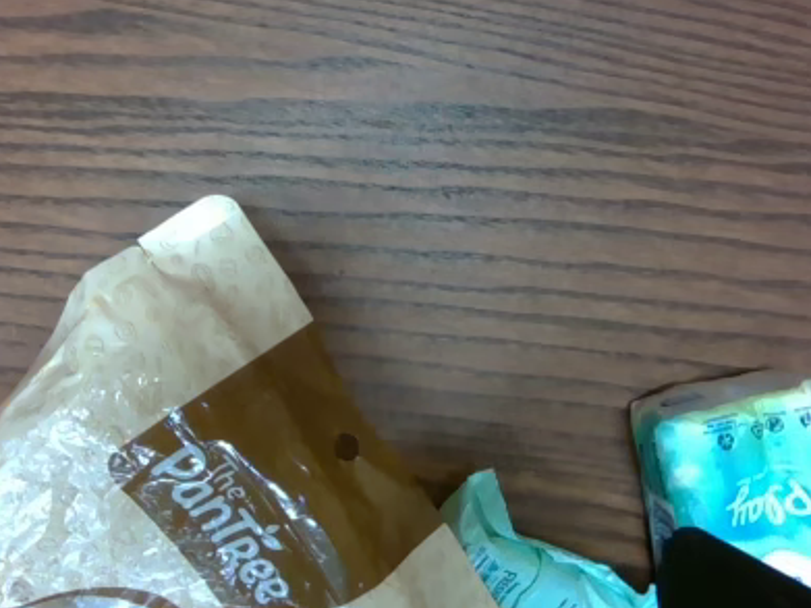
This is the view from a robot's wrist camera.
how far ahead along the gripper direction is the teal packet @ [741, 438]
8.4 centimeters
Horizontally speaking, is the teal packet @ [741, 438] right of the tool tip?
yes
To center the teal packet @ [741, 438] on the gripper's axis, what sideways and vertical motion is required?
right by 11.3 centimeters and down by 3.8 centimeters
